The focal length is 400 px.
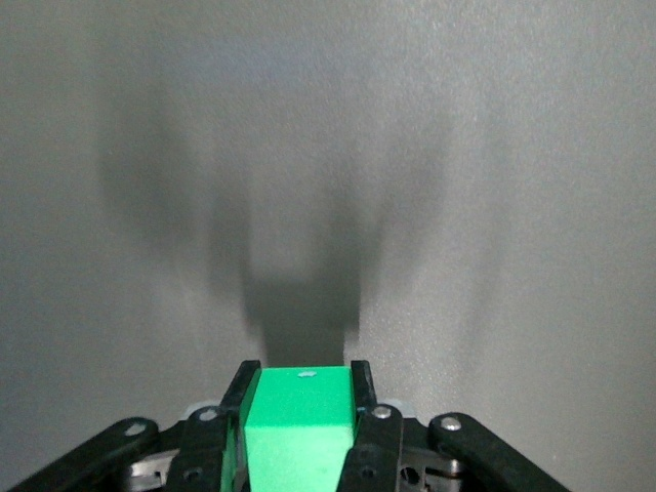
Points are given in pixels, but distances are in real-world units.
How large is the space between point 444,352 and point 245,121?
13.2cm

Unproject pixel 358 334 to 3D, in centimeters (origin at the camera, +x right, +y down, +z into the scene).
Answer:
(1.2, 3.8, 18.1)

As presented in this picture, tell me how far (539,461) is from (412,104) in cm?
17.9

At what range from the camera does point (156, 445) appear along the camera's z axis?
0.360 feet

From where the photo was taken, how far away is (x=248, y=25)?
0.496ft

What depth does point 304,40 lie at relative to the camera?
15.2 cm

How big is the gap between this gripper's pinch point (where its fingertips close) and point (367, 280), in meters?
0.057

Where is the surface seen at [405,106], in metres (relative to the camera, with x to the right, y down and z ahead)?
(0.029, -0.057, 0.156)

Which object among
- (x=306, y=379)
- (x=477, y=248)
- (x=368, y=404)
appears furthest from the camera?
(x=477, y=248)

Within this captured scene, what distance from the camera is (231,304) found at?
0.592 feet

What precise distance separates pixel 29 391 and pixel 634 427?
294 mm

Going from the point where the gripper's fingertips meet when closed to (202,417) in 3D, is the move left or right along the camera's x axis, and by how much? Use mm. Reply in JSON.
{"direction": "left", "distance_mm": 28}

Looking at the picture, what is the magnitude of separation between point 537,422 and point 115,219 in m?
0.215

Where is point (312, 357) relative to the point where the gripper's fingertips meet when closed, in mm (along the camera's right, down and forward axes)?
(1, -13, 21)

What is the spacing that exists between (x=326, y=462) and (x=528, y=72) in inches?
6.19

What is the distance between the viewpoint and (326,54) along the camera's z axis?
6.01 inches

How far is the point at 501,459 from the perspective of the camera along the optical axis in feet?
0.309

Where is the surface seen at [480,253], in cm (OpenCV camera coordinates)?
(6.3, 0.1, 16.8)

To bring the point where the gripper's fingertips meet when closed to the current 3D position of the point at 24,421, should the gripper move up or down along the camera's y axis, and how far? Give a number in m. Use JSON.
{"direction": "down", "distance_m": 0.026}

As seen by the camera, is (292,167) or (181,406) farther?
(181,406)

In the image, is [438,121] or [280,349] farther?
[280,349]

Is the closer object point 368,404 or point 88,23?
point 368,404

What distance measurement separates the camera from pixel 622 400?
0.596 ft

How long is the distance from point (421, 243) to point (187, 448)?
0.116 metres

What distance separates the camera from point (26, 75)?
16.0cm

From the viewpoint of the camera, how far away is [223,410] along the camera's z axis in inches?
4.74

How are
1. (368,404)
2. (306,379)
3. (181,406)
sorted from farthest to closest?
(181,406)
(306,379)
(368,404)
